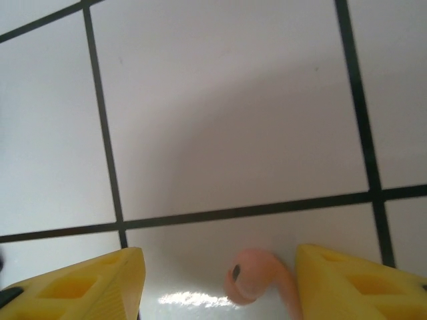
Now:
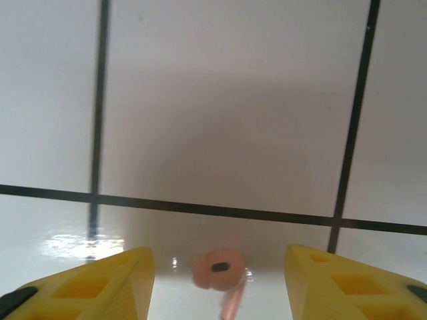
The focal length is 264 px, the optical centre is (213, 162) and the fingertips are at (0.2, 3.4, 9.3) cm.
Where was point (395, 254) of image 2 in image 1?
out of view
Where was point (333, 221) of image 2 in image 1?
[372, 196]
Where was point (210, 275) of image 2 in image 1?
[236, 280]
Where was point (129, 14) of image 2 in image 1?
[112, 60]
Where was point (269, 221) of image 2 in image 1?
[298, 211]
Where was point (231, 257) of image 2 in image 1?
[246, 257]
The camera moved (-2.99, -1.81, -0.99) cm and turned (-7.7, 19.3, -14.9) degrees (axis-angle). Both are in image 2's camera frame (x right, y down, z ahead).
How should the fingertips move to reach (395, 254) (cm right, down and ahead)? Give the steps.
In image 1: out of view, so can't triangulate
Estimated depth ~ 11.2 cm
Right of the camera = (x - centre x) * depth / focal length = (395 - 213) * 11.2 / 264 = 7.7 cm
Down from the camera = (y - centre y) * depth / focal length = (254 - 162) * 11.2 / 264 = 3.9 cm
From the fingertips = (right, down, depth) - fingertips = (7.7, 3.9, 11.2) - (0.2, 3.4, 9.3) = (7.5, 0.5, 1.9) cm
Would the fingertips close on that exact spot? no
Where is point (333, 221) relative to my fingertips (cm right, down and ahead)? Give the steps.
In image 1: (372, 196)
Lens distortion: small
With the camera's turn undone = (372, 196) rotated by (7.7, -19.3, 14.9) degrees = (260, 182)
Shift in x = 260 - 333 = -73 px
Pixels from centre = 260 - 213 = 47 px
Depth = (focal length * move right - pixels from centre * move ahead) / shift = (264 * (-2.99) - 47 * (-0.99)) / (-73) = (-789.36 - (-46.53)) / (-73) = -742.83 / (-73) = 10.2 cm
Right of the camera = (x - centre x) * depth / focal length = (333 - 213) * 10.2 / 264 = 4.6 cm
Down from the camera = (y - centre y) * depth / focal length = (221 - 162) * 10.2 / 264 = 2.3 cm
From the fingertips = (right, down, depth) - fingertips = (4.6, 2.3, 10.2) - (0.2, 3.4, 9.3) = (4.4, -1.1, 0.9) cm
Would the fingertips close on that exact spot? maybe
